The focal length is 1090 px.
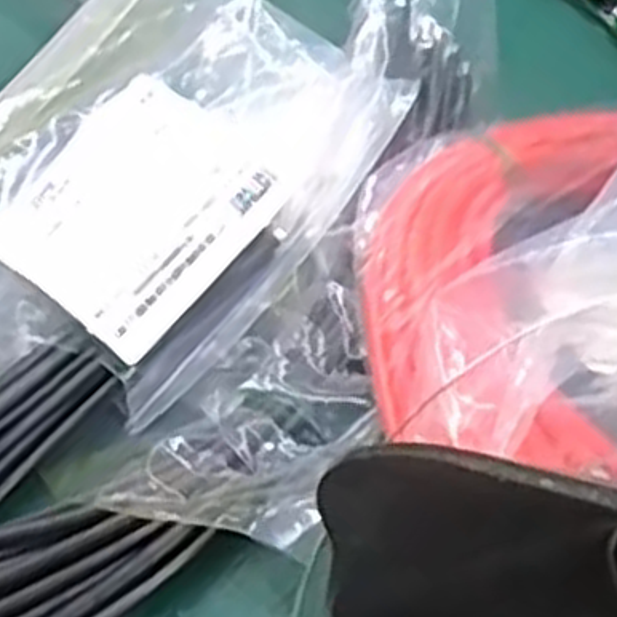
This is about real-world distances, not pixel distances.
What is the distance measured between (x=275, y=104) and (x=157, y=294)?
8.3cm

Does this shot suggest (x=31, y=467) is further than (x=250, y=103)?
No

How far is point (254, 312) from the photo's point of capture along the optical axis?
0.33m

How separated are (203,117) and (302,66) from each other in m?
0.04

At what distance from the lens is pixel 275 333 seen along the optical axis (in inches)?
13.08

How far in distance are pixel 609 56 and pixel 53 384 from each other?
26.7 cm

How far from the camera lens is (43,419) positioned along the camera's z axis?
324 mm

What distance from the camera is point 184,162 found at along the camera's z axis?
1.115ft

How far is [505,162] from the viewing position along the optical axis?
14.19 inches

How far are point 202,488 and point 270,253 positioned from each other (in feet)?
0.25

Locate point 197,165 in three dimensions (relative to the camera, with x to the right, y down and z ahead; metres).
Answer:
(-0.035, -0.045, 0.339)

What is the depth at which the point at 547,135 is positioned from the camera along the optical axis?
372mm

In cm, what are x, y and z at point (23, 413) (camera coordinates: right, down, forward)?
(-8.4, 3.1, 32.2)

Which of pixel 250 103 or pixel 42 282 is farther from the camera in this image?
pixel 250 103

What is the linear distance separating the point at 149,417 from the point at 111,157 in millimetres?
85

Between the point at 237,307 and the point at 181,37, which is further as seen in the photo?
the point at 181,37

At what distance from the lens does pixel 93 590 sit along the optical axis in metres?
0.30

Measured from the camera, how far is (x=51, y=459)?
325mm

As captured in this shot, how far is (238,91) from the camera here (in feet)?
1.19

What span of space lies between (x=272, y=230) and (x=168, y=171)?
0.123ft

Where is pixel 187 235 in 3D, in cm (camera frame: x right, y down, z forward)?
(-3.7, -2.2, 33.0)
